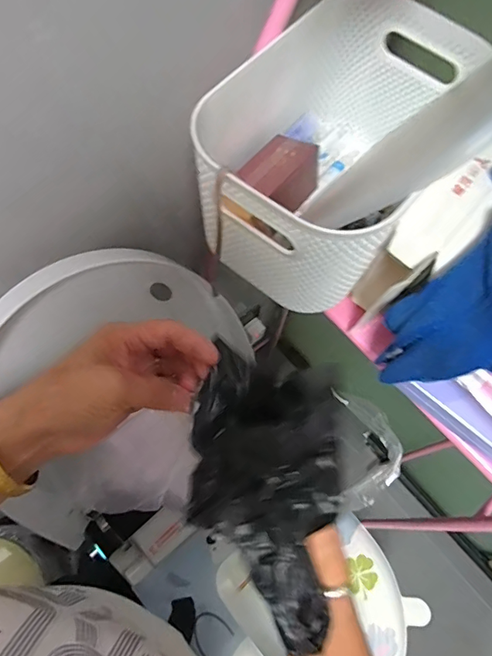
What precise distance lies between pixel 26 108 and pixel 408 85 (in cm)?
35.9

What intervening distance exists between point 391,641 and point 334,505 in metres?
0.629

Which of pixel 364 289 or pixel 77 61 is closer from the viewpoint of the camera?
pixel 77 61

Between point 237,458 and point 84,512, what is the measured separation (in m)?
0.511

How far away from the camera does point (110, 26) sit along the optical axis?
0.333 meters

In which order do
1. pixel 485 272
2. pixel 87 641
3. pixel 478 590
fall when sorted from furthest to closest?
pixel 478 590 → pixel 485 272 → pixel 87 641

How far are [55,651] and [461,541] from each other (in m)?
1.234

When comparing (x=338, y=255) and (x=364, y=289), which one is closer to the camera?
(x=338, y=255)

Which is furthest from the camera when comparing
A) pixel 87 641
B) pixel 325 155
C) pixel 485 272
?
pixel 325 155

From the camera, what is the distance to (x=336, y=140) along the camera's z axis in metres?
0.553

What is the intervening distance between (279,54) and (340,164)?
0.486ft

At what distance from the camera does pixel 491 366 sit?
1.145 feet

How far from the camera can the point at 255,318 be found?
1.076 meters

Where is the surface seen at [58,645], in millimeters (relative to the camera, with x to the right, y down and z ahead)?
(-102, 172, 239)

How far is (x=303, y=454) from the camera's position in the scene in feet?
1.062

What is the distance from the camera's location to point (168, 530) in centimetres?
79.8

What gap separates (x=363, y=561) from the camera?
0.815 metres

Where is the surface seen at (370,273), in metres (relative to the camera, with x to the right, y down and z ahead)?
(0.120, -0.052, 0.448)

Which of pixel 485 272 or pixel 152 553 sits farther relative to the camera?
pixel 152 553

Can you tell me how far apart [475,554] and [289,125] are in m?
1.189

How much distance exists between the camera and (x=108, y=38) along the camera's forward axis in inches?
13.43

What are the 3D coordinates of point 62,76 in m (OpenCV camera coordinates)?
(-0.134, -0.183, 0.339)

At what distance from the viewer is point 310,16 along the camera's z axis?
405 millimetres
